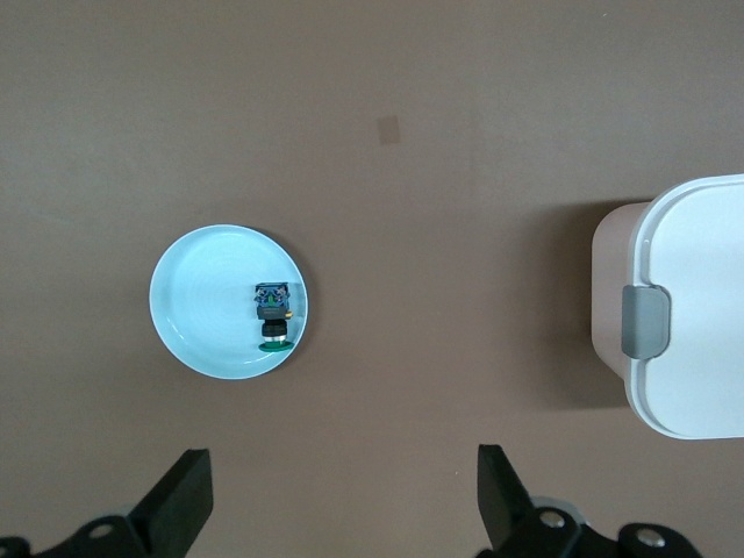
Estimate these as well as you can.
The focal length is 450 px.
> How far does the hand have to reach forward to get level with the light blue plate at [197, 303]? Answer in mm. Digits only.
372
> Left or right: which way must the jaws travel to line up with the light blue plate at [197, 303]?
left
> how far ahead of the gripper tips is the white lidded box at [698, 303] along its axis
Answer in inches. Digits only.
8.5
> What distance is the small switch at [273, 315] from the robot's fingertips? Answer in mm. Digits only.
362
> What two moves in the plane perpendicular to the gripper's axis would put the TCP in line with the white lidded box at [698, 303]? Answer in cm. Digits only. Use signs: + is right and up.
28.2, 2.6
